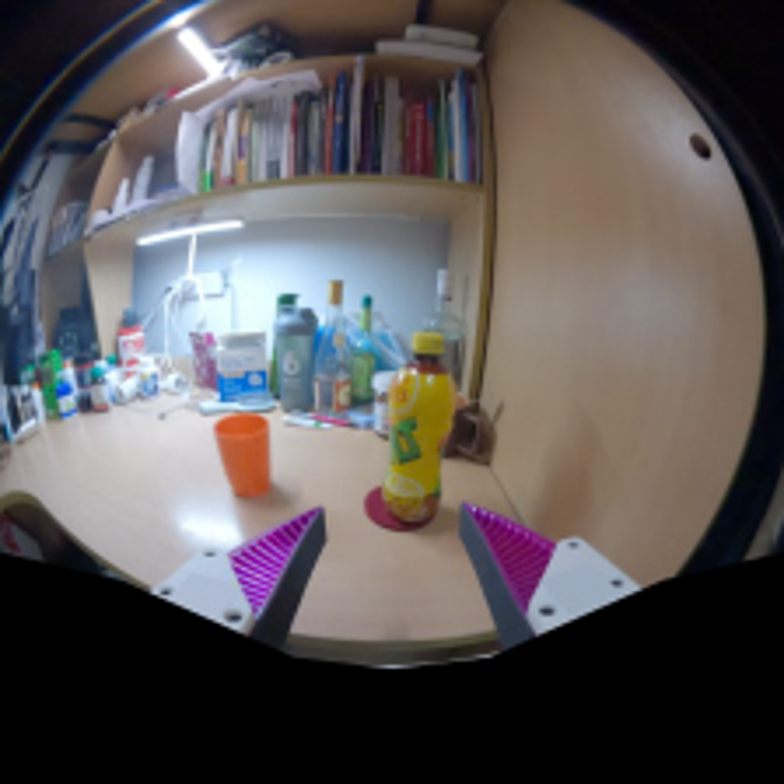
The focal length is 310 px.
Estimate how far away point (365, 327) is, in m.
0.64
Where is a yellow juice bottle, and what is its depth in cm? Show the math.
Pixel: (421, 393)
Endpoints: (390, 426), (446, 430)
Size in pixels = √((446 − 390)² + (430 − 426)²) = 56 px
Real size ≈ 5.6 cm
Depth = focal length × real size ÷ size in pixels = 310 × 5.6 ÷ 56 = 31.0 cm
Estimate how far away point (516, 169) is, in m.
0.35
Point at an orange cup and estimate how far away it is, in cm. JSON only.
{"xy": [243, 439], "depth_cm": 32.1}
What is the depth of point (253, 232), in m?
0.76
